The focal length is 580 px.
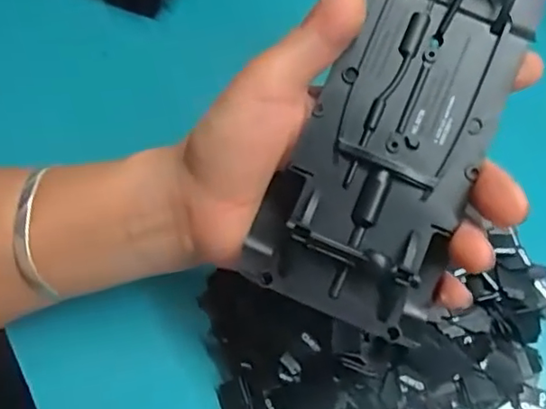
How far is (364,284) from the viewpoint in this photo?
0.720 ft

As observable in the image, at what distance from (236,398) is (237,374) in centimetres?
1.1

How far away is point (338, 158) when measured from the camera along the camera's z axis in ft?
0.73

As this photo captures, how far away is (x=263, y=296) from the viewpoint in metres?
0.29

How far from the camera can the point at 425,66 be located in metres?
0.22

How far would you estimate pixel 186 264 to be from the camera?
26.1 cm

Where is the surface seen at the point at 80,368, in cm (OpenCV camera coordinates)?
(-9.6, 8.2, 29.9)

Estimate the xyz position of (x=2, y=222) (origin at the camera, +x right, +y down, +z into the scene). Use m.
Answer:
(-0.118, 0.008, 0.257)

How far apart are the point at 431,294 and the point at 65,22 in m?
0.68

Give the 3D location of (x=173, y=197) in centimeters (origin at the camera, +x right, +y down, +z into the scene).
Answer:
(-4.1, -0.3, 24.1)

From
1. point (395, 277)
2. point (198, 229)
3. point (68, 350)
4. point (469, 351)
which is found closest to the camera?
point (395, 277)

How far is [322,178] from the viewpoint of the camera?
222 mm

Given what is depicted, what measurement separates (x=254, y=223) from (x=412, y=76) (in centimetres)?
8.7

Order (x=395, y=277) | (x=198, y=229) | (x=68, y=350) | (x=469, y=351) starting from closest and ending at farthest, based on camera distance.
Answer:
(x=395, y=277) → (x=198, y=229) → (x=469, y=351) → (x=68, y=350)

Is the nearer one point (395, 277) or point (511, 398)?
point (395, 277)

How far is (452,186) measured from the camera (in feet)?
0.72

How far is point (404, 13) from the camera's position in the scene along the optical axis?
22.3cm

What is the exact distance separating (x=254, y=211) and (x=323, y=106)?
0.05 m

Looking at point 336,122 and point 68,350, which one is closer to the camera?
point 336,122

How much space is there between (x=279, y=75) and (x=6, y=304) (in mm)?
171

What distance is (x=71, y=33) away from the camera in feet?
2.58

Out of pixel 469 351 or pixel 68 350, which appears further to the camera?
pixel 68 350

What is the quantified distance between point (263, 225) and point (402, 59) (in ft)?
0.28
